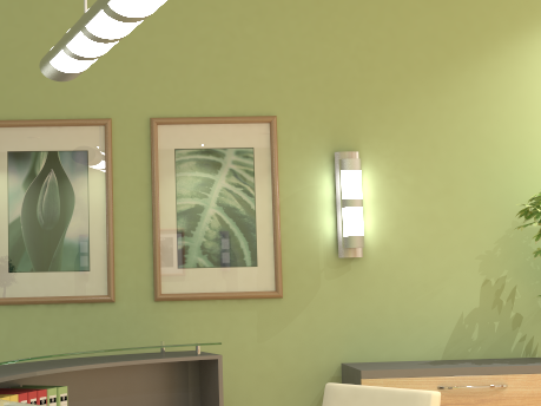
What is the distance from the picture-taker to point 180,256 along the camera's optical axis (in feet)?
18.6

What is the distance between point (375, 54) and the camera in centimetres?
591

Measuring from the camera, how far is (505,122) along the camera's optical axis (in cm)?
599

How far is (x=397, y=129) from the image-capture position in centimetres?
589

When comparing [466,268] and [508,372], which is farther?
[466,268]

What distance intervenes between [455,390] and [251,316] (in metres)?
1.12

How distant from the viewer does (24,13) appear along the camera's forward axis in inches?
222

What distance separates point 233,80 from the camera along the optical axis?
5777mm

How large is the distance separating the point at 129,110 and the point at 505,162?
6.93 ft

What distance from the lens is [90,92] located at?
5656mm

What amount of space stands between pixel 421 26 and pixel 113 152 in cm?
187

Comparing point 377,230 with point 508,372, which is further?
point 377,230

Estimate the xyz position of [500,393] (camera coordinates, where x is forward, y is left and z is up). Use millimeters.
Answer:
(5374, -1138, -947)

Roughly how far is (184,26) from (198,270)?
4.43 feet

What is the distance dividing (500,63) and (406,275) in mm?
1315

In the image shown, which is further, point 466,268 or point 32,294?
point 466,268

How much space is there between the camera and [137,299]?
5614 mm

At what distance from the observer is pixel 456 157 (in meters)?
5.93

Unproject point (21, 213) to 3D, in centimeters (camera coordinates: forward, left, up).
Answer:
(555, 134, -6)

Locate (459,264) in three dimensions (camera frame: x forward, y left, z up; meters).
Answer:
(5.89, -1.03, -0.34)

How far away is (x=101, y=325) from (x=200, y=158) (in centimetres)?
105
